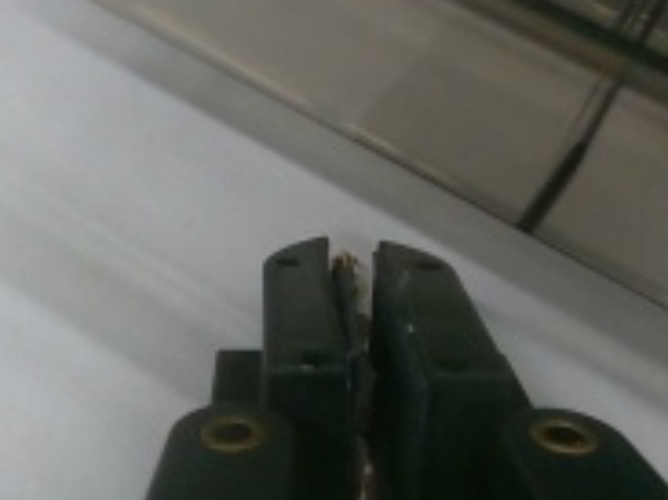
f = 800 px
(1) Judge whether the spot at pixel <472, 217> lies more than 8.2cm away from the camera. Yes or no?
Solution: yes
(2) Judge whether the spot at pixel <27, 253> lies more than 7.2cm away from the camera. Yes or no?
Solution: yes
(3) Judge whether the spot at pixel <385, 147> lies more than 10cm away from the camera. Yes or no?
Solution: no
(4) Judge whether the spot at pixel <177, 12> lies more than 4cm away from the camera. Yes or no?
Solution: yes
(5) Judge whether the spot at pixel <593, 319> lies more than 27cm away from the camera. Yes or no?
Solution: no
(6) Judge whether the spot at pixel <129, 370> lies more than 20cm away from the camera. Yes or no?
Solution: no
